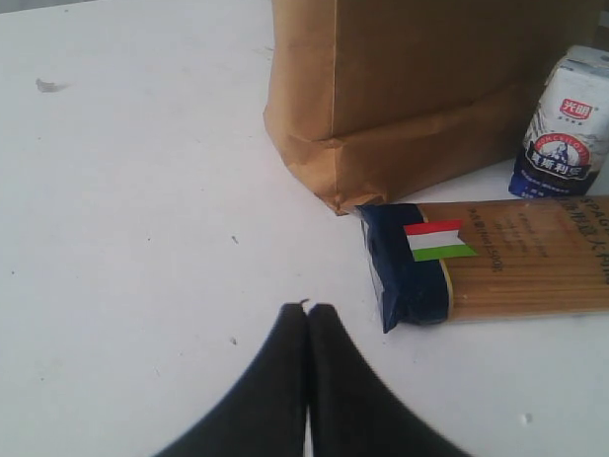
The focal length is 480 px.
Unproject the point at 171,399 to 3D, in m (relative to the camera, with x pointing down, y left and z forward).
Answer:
(0.085, 0.067, 0.248)

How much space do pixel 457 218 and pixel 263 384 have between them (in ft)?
0.805

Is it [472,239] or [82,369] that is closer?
[82,369]

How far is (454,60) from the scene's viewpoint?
11.33 inches

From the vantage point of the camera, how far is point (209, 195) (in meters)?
0.358

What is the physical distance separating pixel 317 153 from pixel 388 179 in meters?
0.054

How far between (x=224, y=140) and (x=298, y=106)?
124 millimetres

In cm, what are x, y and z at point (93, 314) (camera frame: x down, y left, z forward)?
(4.9, 12.1, 28.3)

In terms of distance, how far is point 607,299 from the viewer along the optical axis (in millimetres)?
276

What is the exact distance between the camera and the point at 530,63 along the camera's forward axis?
0.321 meters

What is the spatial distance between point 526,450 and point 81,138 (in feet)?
1.248

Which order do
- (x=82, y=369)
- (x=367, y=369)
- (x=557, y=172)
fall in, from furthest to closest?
(x=557, y=172), (x=82, y=369), (x=367, y=369)

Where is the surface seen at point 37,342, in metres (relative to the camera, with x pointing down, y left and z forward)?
(0.062, 0.146, 0.269)

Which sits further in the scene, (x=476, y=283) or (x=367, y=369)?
(x=476, y=283)

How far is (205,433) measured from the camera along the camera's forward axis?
6.8 centimetres

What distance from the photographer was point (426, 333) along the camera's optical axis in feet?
0.909

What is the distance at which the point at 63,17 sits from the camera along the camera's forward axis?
0.570 m

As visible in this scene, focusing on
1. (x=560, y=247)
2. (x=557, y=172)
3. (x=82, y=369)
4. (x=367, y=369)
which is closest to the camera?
(x=367, y=369)

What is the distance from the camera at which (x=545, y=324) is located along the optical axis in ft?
0.928

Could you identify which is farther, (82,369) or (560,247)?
(560,247)

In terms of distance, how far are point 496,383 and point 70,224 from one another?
0.283 meters

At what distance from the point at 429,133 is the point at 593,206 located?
11.2cm

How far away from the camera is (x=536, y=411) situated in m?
0.247
